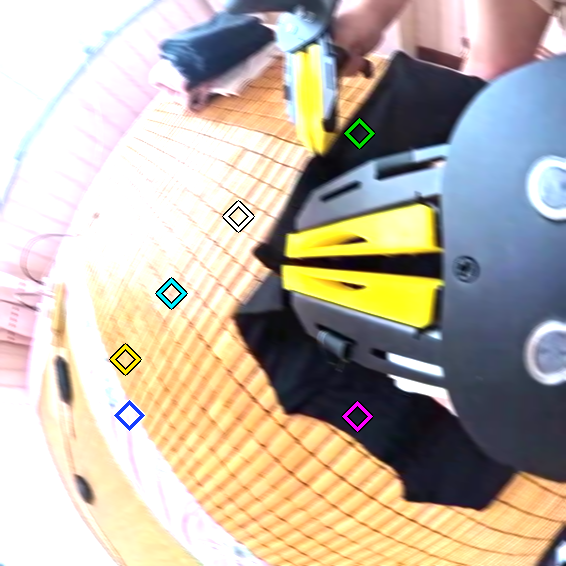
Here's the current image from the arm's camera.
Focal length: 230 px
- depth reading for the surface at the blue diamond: 35 cm.
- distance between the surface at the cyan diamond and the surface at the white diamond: 16 cm.
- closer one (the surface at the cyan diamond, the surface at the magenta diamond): The surface at the magenta diamond.
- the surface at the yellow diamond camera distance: 37 cm.
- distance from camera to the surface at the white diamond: 32 cm.
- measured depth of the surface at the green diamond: 26 cm.
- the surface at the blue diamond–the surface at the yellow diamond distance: 11 cm.
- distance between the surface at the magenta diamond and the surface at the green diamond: 35 cm.
